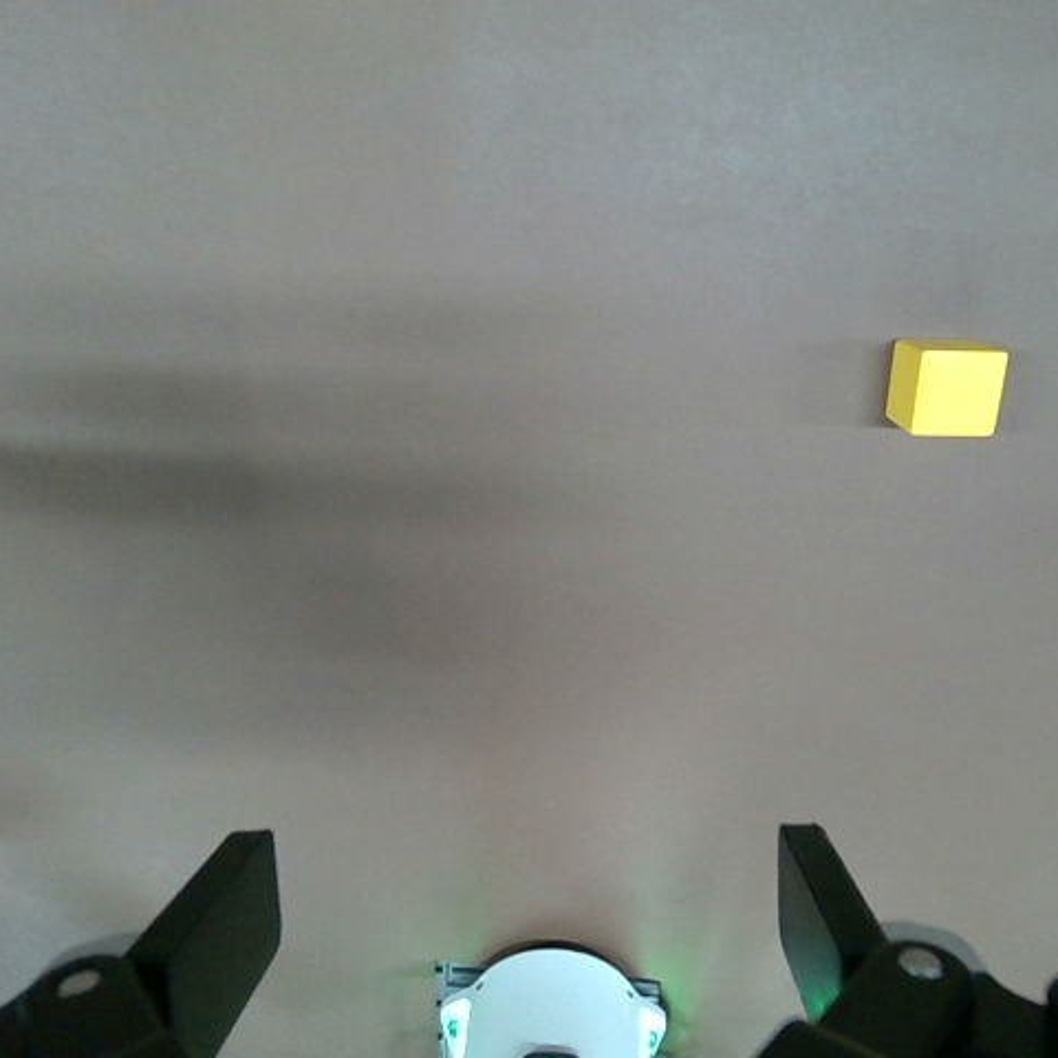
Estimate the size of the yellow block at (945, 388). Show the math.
Real span ≈ 6.0 cm
Edge pixels: (892, 382), (999, 395)
Span in pixels = sqrt((999 - 892)^2 + (395 - 382)^2) = 108 px
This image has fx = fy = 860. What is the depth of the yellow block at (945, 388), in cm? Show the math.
Depth = focal length * real span / span in pixels = 860 * 6.0 / 108 = 47.8 cm
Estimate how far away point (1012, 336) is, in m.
0.523
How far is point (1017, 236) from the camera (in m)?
0.502
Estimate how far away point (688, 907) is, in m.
0.685
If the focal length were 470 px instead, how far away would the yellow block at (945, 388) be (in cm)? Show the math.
Depth = focal length * real span / span in pixels = 470 * 6.0 / 108 = 26.1 cm
